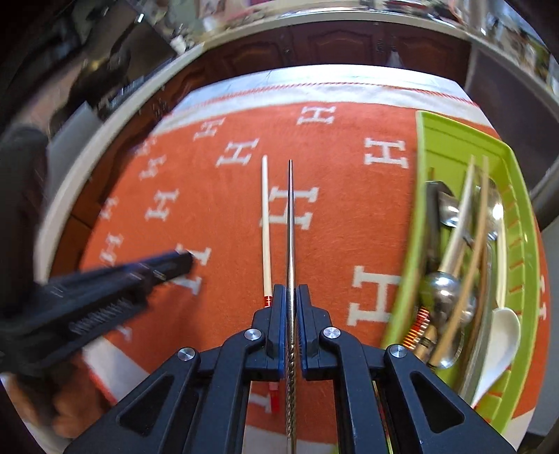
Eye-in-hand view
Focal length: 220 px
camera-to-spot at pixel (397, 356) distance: 6.3 cm.
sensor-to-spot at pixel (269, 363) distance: 6.9 cm.
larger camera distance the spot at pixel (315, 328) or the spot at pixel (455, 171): The spot at pixel (455, 171).
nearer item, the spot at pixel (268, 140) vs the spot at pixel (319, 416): The spot at pixel (319, 416).
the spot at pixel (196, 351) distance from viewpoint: 6.7 cm.
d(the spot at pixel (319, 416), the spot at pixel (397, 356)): 10.0 cm.
